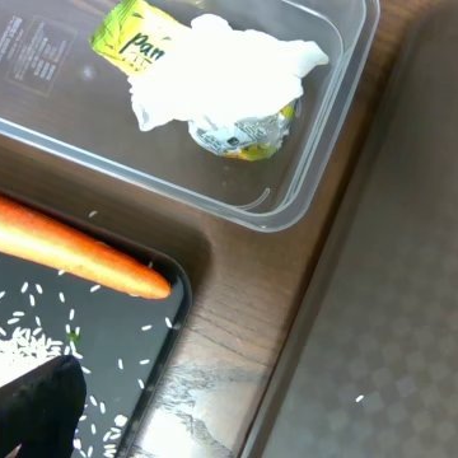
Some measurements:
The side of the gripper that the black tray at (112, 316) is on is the left.
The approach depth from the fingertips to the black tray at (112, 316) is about 5.3 inches.
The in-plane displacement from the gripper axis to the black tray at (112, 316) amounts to 4.1 inches left and 3.5 inches down.
